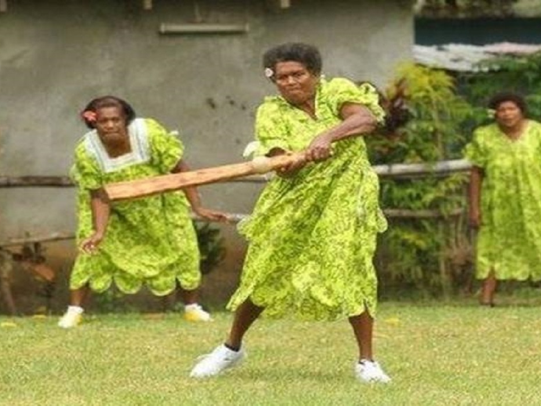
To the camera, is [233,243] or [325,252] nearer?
[325,252]

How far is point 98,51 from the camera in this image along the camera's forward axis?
20.1 m

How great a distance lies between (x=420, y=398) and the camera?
10110mm

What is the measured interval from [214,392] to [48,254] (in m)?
9.62

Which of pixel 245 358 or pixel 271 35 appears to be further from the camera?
pixel 271 35

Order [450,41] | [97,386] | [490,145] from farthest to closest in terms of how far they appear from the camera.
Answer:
[450,41] → [490,145] → [97,386]

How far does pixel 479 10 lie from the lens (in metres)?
21.8

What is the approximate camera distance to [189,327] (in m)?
14.9

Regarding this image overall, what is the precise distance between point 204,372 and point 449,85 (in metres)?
9.33

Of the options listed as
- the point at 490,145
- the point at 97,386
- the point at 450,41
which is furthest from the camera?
the point at 450,41

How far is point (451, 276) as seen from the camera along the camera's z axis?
787 inches

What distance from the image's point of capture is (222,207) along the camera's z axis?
2054 cm

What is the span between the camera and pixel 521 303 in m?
18.7

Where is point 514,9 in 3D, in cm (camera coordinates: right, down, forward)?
(231, -184, 2205)

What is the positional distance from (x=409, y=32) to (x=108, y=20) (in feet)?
8.99

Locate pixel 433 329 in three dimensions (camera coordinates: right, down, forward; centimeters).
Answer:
(102, 80, 1457)

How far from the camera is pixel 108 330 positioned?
14632 mm

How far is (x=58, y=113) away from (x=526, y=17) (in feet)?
16.4

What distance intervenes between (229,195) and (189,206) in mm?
4425

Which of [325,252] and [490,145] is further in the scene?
[490,145]

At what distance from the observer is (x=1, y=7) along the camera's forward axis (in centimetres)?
1950

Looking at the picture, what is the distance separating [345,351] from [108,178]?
117 inches

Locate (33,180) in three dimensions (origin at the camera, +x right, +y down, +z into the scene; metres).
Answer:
(-1.95, -0.19, 19.14)
